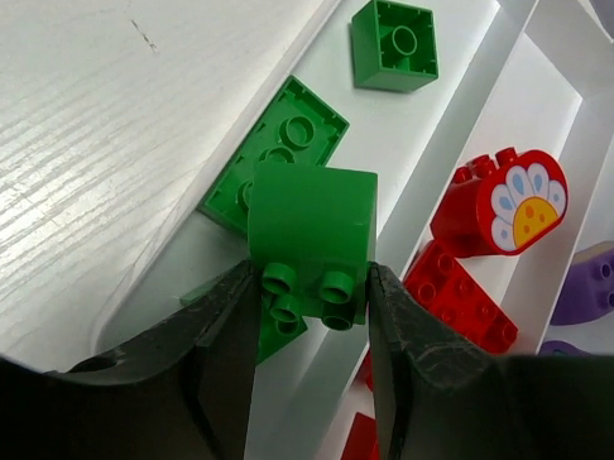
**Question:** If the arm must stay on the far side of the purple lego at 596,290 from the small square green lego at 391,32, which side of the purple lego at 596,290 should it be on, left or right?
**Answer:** right

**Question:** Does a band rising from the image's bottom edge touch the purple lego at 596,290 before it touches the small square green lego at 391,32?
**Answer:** yes

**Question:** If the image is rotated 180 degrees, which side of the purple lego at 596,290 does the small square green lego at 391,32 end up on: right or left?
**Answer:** right

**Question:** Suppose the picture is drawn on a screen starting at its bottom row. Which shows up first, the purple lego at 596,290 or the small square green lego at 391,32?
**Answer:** the purple lego

